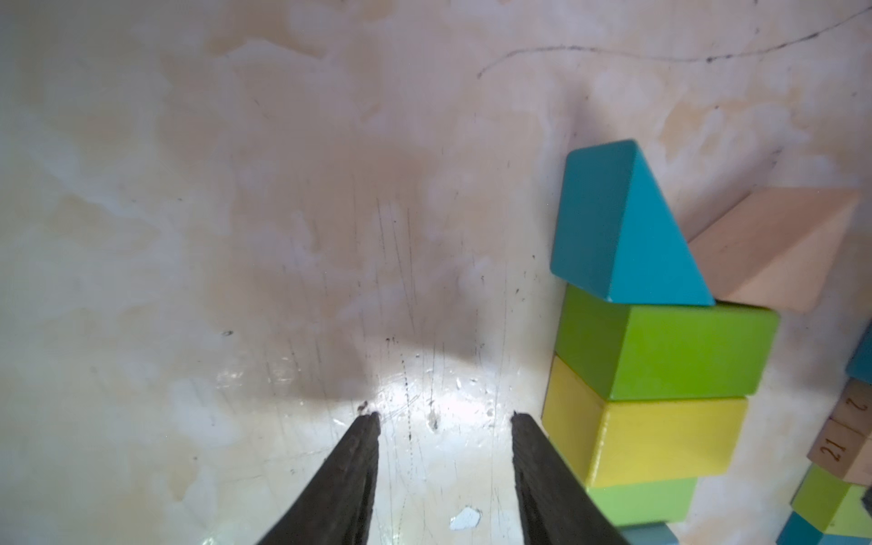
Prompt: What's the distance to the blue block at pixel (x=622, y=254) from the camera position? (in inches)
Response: Close to 3.3 in.

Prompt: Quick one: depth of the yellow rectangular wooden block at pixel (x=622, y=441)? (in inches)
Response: 3.8 in.

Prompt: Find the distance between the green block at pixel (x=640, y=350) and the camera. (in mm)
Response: Around 91 mm.

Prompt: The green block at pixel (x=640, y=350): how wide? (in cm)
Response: Something like 2.9 cm.

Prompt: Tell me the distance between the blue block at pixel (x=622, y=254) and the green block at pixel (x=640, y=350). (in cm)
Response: About 2.9 cm, straight-line.

